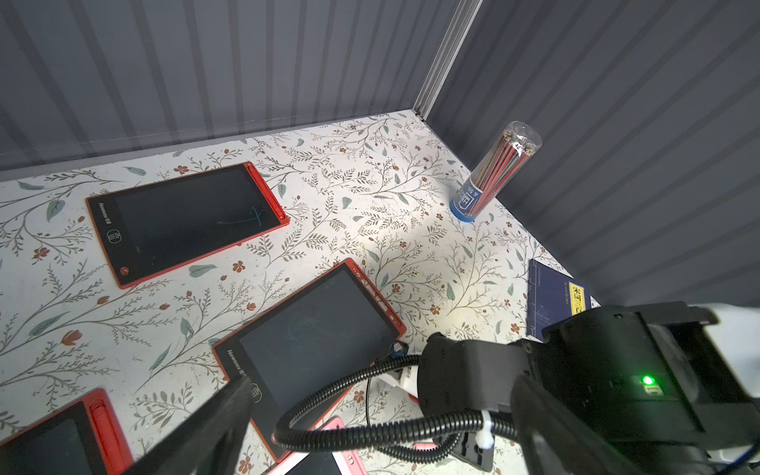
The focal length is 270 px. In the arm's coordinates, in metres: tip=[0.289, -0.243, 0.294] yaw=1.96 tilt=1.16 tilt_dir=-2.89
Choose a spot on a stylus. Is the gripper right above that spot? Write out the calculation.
Stylus: at (104, 426)
Going straight down, the gripper lands at: (305, 438)
Offset right in the picture ≈ -0.191 m
Offset up in the picture ≈ 0.005 m
Picture right, in the arm's axes = (cos(yaw), sin(yaw)) = (cos(1.96), sin(1.96)) = (-0.379, 0.925)
Picture up, in the arm's axes = (-sin(yaw), cos(yaw)) = (-0.925, -0.379)
Move = offset right × picture right + offset up × picture up = -0.191 × (-0.379, 0.925) + 0.005 × (-0.925, -0.379) = (0.068, -0.179) m
New position = tip + move = (0.289, -0.243) + (0.068, -0.179) = (0.357, -0.422) m
Distance to move = √(0.068² + (-0.179)²) = 0.191 m
Lined up (within 0.02 m)? 0.191 ≥ 0.02, so no
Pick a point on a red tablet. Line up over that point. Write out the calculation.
Red tablet: at (164, 223)
Going straight down, the gripper lands at: (305, 438)
Offset right in the picture ≈ -0.236 m
Offset up in the picture ≈ 0.229 m
Picture right, in the arm's axes = (cos(yaw), sin(yaw)) = (cos(1.96), sin(1.96)) = (-0.379, 0.925)
Picture up, in the arm's axes = (-sin(yaw), cos(yaw)) = (-0.925, -0.379)
Move = offset right × picture right + offset up × picture up = -0.236 × (-0.379, 0.925) + 0.229 × (-0.925, -0.379) = (-0.122, -0.305) m
New position = tip + move = (0.289, -0.243) + (-0.122, -0.305) = (0.167, -0.548) m
Distance to move = √((-0.122)² + (-0.305)²) = 0.328 m
Lined up already (within 0.02 m)? 0.328 ≥ 0.02, so no
